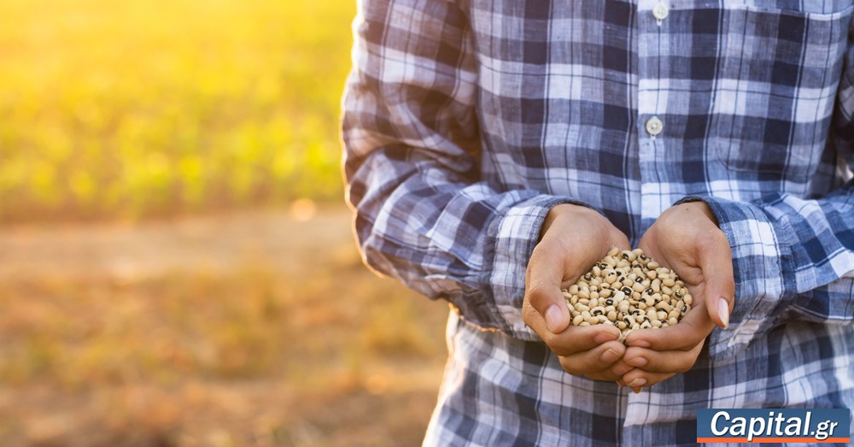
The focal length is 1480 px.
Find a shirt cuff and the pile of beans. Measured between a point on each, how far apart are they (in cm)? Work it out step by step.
Shirt cuff: pixel (751, 273), depth ≈ 97.1 cm
Pile of beans: pixel (628, 293), depth ≈ 99.9 cm
Offset across the image ≈ 7.8 cm
Depth offset = 99.9 - 97.1 = 2.8 cm
Total distance = sqrt(offset across the image^2 + depth offset^2) = sqrt(7.8^2 + 2.8^2) = 8.3 cm
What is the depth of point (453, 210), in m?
1.033
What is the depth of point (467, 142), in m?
1.107
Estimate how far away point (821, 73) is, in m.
1.017
